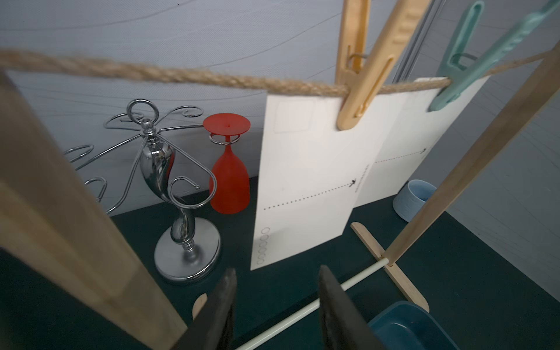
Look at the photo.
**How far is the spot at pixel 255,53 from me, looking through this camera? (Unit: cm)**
It's about 41.8 centimeters away.

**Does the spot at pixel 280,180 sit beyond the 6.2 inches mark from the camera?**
No.

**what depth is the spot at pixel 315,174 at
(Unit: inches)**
Roughly 5.0 inches.

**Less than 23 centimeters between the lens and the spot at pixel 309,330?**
No.

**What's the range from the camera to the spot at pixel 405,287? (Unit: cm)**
Looks like 43.3 centimeters.

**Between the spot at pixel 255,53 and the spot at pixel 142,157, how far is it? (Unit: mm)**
Around 306 millimeters, point to point.

